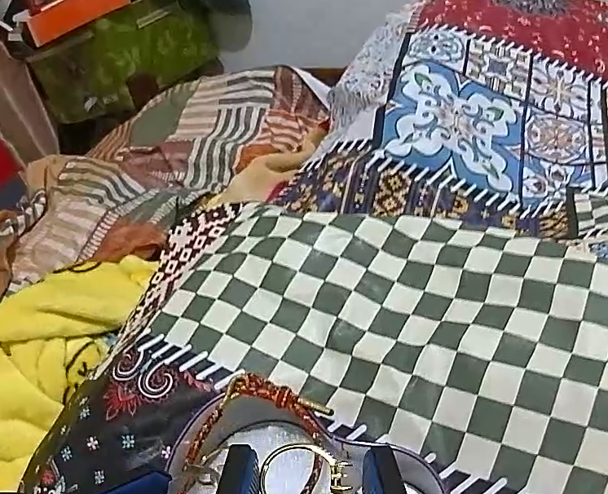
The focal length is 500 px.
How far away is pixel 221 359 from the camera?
0.719ft

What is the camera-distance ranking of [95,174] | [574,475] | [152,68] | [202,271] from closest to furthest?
[574,475] → [202,271] → [95,174] → [152,68]

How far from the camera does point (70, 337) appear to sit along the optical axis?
35.2 cm

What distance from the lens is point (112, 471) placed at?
196 millimetres

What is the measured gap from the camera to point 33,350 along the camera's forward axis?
0.34m

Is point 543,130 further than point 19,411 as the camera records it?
Yes

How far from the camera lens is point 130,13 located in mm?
1258

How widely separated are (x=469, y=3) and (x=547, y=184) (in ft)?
0.83

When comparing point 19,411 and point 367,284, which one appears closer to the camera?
point 367,284

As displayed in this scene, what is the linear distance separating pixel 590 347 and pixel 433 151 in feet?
0.82

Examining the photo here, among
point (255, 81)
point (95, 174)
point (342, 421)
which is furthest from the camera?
point (255, 81)

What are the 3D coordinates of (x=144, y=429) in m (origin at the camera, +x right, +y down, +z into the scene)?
(-0.071, 0.079, 0.205)

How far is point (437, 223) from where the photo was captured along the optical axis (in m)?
0.25

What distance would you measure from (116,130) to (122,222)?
430mm

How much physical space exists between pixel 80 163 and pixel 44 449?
0.65 m

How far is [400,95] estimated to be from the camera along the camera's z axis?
427 millimetres

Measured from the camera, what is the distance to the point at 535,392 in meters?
0.17

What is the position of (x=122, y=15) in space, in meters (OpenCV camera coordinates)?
(-0.490, -0.663, 1.236)

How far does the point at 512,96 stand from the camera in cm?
44.4

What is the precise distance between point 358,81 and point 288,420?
15.84 inches

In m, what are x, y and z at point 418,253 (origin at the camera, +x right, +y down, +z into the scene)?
(0.055, 0.002, 0.240)

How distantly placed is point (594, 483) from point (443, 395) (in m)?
0.07

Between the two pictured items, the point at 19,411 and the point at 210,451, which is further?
the point at 19,411
